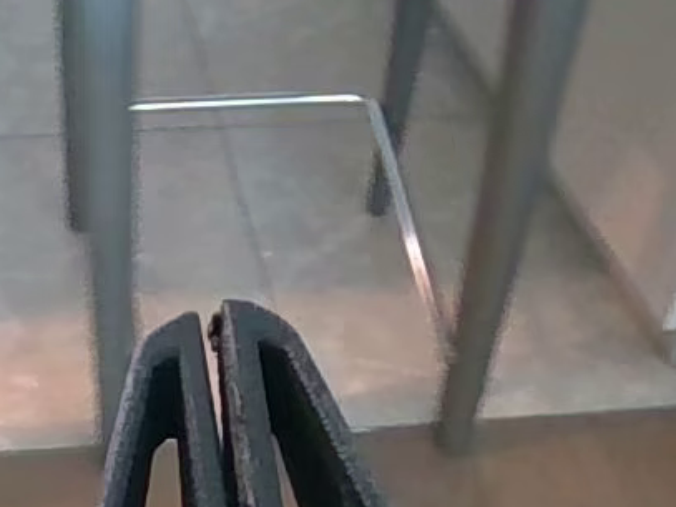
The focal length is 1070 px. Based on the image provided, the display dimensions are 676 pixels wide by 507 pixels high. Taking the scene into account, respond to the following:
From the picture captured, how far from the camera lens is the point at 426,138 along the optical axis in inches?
65.03

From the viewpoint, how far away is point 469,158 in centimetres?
161.9

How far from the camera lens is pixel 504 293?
1.027 m

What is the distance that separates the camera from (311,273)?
136.5 centimetres

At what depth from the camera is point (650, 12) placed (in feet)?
3.977

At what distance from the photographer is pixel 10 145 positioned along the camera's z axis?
1.529 m

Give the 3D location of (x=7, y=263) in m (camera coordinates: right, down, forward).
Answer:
(-0.417, 0.011, 1.315)

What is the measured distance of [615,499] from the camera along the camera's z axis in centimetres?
113.2

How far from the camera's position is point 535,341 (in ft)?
4.310

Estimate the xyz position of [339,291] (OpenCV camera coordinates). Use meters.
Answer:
(-0.002, 0.050, 1.347)

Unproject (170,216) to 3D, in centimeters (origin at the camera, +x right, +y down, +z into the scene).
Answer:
(-22.6, -4.8, 143.1)

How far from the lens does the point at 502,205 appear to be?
972mm
